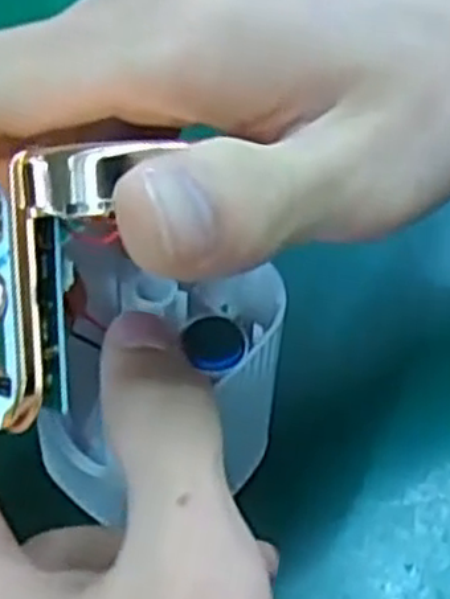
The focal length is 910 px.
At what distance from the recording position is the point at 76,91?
163 millimetres

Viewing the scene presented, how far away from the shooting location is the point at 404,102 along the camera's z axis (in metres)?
0.17

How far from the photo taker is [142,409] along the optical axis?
0.17 metres

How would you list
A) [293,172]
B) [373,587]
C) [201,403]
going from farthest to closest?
[373,587]
[201,403]
[293,172]

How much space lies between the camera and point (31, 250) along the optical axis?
16.3 centimetres

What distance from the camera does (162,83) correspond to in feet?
0.54

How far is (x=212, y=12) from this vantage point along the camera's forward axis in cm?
16.5

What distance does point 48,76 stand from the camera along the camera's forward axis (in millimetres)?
161

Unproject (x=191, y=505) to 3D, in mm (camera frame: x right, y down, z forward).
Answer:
(-6, 36, 166)

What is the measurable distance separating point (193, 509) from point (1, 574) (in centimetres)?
3.3

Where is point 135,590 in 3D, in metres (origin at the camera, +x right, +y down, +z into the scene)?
(-0.014, 0.047, 0.157)

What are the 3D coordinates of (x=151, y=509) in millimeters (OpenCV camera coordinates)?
(-12, 36, 165)

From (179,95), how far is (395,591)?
0.465 feet

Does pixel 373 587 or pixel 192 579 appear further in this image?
pixel 373 587

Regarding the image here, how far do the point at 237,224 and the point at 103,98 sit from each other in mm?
40

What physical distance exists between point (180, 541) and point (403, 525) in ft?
0.34

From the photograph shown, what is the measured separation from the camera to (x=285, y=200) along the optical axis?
15.1 centimetres

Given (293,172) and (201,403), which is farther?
(201,403)

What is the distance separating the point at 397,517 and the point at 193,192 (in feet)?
0.47

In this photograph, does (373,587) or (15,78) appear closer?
(15,78)

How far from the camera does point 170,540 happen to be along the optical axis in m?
0.16

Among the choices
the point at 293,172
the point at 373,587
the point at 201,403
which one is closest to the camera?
the point at 293,172

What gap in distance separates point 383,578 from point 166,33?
0.15m
